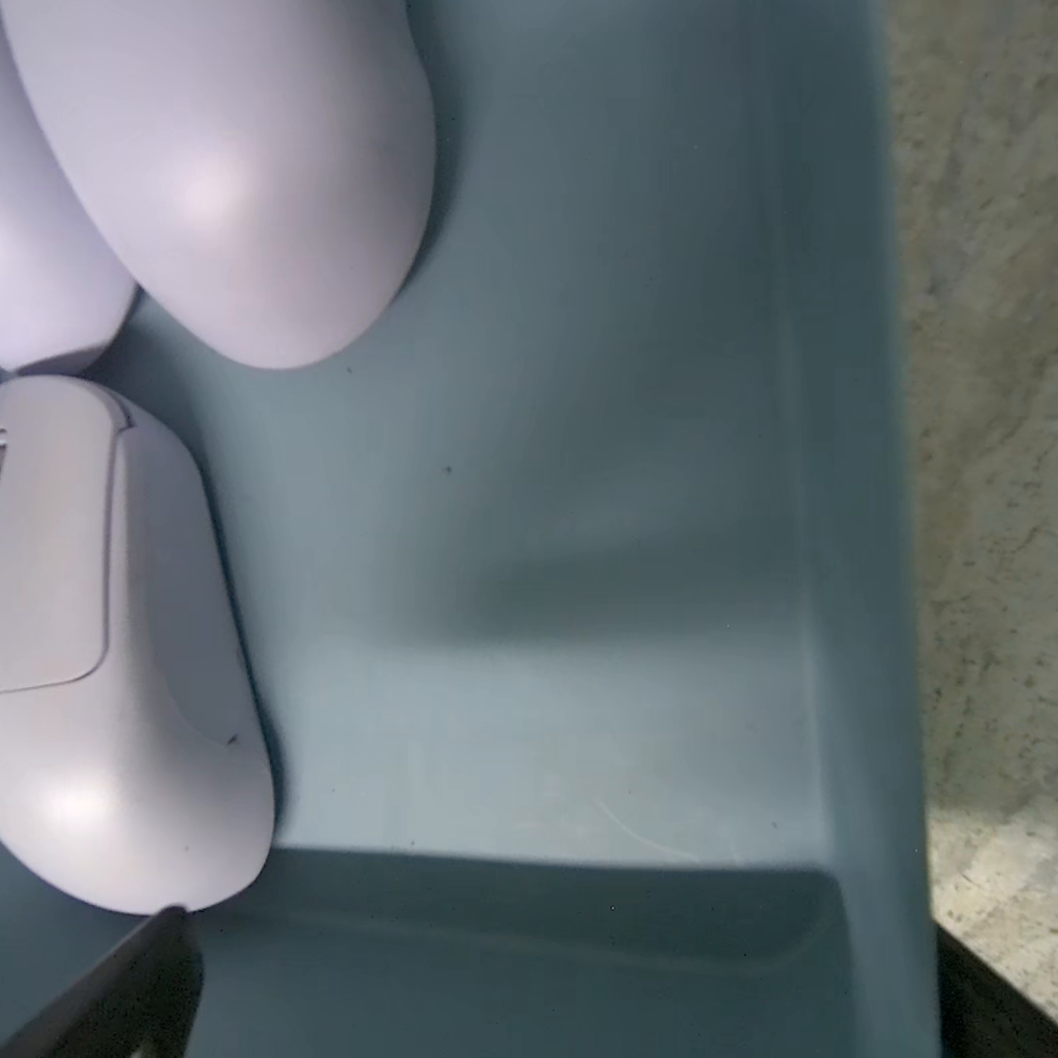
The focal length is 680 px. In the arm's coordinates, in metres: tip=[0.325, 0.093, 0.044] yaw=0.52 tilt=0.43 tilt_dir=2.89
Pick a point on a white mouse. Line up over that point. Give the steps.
White mouse: at (99, 712)
Where the gripper would land: (592, 809)
Gap right in the picture ≈ -0.086 m
Gap up in the picture ≈ 0.021 m
Picture right, in the arm's axes = (cos(yaw), sin(yaw)) = (cos(0.52), sin(0.52)) = (0.868, 0.497)
Picture up, in the arm's axes = (-sin(yaw), cos(yaw)) = (-0.497, 0.868)
Move = gap right * picture right + gap up * picture up = -0.086 * (0.868, 0.497) + 0.021 * (-0.497, 0.868) = (-0.085, -0.025) m
New position = tip + move = (0.325, 0.093) + (-0.085, -0.025) = (0.240, 0.068) m
Distance to move = sqrt((-0.085)^2 + (-0.025)^2) = 0.089 m
Lined up before moving (within 0.02 m)? 0.089 >= 0.02, so no
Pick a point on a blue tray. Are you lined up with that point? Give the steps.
Blue tray: at (575, 947)
Where the gripper would land: (592, 809)
Gap right in the picture ≈ -0.002 m
Gap up in the picture ≈ -0.026 m
Picture right, in the arm's axes = (cos(yaw), sin(yaw)) = (cos(0.52), sin(0.52)) = (0.868, 0.497)
Picture up, in the arm's axes = (-sin(yaw), cos(yaw)) = (-0.497, 0.868)
Move = gap right * picture right + gap up * picture up = -0.002 * (0.868, 0.497) + (-0.026) * (-0.497, 0.868) = (0.011, -0.024) m
New position = tip + move = (0.325, 0.093) + (0.011, -0.024) = (0.336, 0.069) m
Distance to move = sqrt(0.011^2 + (-0.024)^2) = 0.026 m
Lined up (within 0.02 m)? 0.026 >= 0.02, so no
